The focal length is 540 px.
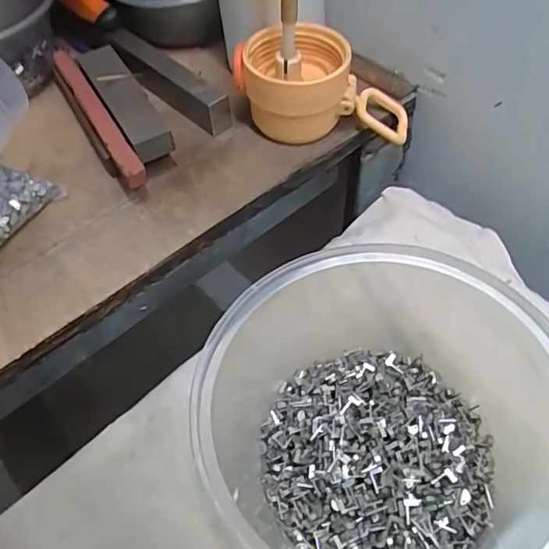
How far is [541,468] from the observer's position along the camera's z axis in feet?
0.70

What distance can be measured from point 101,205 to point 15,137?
9.4 centimetres

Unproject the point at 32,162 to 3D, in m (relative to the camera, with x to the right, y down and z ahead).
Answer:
(-0.162, -0.075, 0.361)

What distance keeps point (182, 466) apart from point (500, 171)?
306 mm

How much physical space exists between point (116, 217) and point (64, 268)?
0.04 meters

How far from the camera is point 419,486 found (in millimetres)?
229

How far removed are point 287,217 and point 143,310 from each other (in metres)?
0.13

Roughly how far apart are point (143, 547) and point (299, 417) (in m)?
0.09

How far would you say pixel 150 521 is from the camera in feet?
0.79

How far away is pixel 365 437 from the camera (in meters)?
0.24

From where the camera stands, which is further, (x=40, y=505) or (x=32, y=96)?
(x=32, y=96)

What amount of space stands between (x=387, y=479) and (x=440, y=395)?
0.162ft

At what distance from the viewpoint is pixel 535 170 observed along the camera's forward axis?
399 mm

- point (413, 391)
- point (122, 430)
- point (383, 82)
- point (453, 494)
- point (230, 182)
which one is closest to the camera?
point (453, 494)

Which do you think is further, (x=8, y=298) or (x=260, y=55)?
(x=260, y=55)

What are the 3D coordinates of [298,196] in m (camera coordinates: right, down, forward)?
(0.017, -0.055, 0.377)

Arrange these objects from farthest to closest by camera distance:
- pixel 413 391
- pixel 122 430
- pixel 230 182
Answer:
pixel 230 182, pixel 122 430, pixel 413 391

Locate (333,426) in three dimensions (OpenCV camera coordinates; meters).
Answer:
(0.027, 0.069, 0.244)

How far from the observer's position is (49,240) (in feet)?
1.02

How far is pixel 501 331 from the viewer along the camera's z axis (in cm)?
22.5

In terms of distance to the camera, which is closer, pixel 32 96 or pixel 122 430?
pixel 122 430

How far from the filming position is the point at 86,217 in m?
0.32

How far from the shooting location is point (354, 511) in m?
0.23
